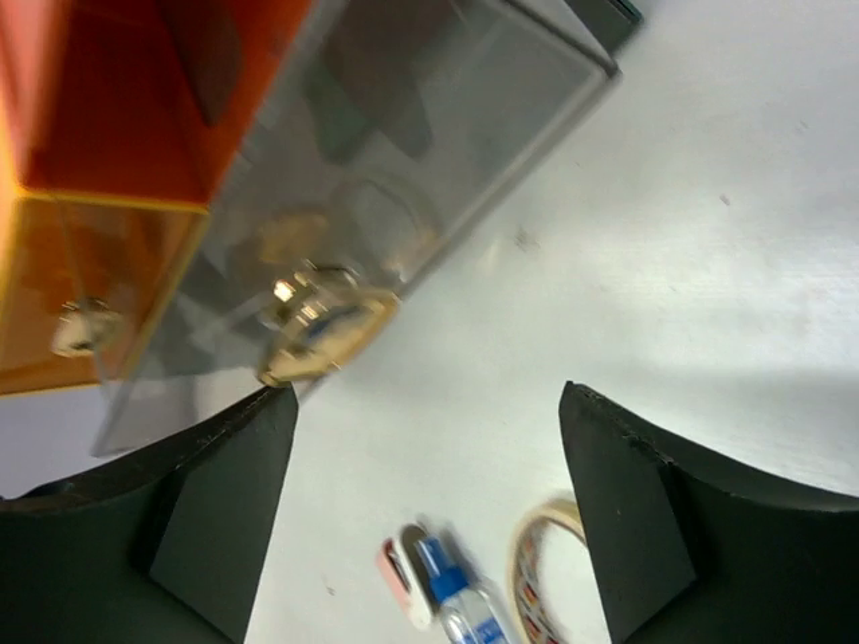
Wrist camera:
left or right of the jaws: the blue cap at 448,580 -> I'm going with right.
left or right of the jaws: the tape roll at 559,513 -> I'm going with right.
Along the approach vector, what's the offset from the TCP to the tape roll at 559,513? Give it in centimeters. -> The tape roll at 559,513 is 3.1 cm ahead.
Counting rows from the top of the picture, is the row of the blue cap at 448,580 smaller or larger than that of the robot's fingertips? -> The row number is larger for the blue cap at 448,580.
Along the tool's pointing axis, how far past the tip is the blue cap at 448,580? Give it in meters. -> 0.014 m more.
